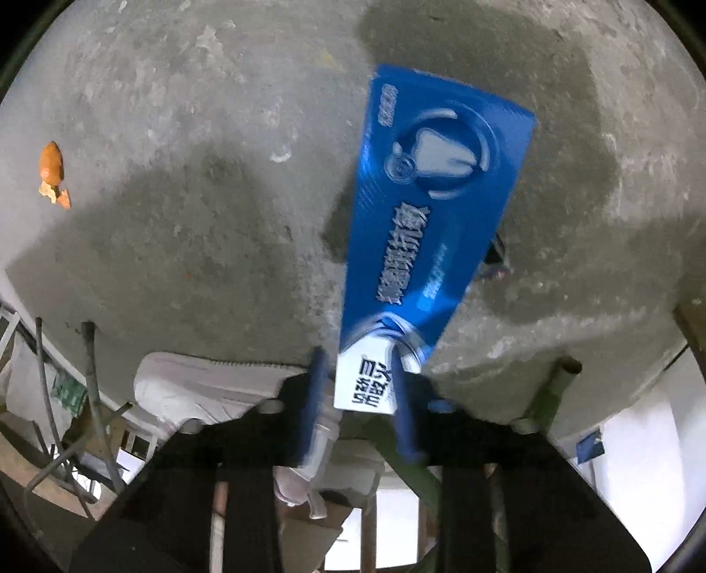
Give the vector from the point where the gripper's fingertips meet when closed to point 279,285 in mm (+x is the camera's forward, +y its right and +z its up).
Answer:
(37, -50, 40)

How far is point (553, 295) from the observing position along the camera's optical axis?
0.136 m

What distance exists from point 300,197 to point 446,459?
12.5 centimetres

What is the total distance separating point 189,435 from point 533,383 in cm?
25.2

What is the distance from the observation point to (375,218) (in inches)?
3.24

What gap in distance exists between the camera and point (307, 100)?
0.095 meters

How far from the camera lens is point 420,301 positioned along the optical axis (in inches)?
4.06

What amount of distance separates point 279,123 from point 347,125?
0.031m

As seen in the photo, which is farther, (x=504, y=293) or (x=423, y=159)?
(x=504, y=293)

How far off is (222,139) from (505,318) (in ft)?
0.624

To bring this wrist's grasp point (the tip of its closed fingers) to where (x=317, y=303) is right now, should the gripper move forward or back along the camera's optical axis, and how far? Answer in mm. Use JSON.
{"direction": "forward", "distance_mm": 45}

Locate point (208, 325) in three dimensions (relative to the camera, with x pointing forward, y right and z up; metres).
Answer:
(0.204, -0.126, -0.030)

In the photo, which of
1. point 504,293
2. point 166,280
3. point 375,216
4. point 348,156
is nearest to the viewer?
point 375,216

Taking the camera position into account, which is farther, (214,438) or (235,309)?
(235,309)

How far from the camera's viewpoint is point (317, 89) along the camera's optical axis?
0.091m

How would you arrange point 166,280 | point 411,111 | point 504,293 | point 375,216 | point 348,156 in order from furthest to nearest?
1. point 166,280
2. point 504,293
3. point 348,156
4. point 375,216
5. point 411,111

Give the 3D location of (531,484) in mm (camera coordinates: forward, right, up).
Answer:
(48, 48, -53)

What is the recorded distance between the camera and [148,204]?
0.129m

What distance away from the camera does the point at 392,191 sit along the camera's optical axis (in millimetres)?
75

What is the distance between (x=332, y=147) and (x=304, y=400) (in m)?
0.105

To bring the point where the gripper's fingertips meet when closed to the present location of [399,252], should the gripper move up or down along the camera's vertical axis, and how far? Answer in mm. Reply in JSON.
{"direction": "up", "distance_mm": 49}

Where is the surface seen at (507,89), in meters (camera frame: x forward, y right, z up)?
(0.079, 0.064, 0.086)

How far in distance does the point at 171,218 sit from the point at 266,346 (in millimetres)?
125

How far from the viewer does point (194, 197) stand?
0.419ft

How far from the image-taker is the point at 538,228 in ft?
0.376

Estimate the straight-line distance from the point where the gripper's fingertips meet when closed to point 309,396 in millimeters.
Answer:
45

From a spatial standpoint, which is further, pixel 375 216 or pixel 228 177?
pixel 228 177
